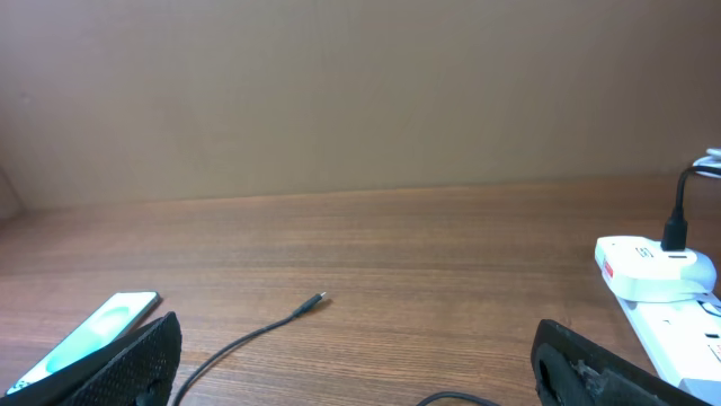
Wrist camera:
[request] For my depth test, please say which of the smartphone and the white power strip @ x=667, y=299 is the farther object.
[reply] smartphone
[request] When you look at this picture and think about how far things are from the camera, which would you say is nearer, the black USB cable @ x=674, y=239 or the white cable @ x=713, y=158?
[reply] black USB cable
